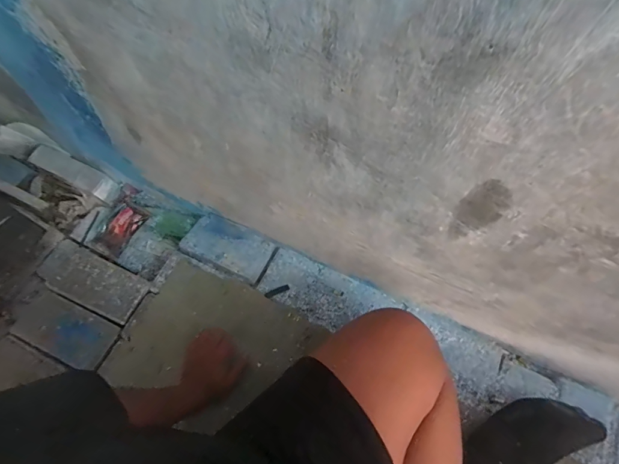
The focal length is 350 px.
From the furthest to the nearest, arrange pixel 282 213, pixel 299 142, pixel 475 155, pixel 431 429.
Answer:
1. pixel 282 213
2. pixel 431 429
3. pixel 299 142
4. pixel 475 155

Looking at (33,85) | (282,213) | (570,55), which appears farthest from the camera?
(33,85)

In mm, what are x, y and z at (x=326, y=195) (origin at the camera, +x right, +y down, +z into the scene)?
(27, -59, 574)

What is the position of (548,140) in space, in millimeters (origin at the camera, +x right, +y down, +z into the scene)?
(220, -84, 325)

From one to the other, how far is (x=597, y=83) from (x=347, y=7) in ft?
0.68

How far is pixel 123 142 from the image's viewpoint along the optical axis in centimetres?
80.6

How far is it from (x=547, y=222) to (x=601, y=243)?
0.06 metres

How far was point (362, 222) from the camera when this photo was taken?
23.15 inches

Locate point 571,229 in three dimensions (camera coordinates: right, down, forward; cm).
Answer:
(29.6, -0.2, 39.8)

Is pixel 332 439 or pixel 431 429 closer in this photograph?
pixel 332 439

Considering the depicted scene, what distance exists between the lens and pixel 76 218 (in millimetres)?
927

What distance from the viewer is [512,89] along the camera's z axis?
0.30 m

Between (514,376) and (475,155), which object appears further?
(514,376)

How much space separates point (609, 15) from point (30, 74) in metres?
0.94

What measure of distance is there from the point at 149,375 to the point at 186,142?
18.26 inches

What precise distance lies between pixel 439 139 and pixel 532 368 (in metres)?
0.62

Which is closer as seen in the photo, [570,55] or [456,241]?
[570,55]

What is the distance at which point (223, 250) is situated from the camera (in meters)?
0.83

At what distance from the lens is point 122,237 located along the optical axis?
874 millimetres

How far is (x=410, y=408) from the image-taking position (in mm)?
529

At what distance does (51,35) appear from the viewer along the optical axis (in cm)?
54.7

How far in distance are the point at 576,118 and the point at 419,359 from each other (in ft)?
1.28

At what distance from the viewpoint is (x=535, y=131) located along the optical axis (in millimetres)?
323
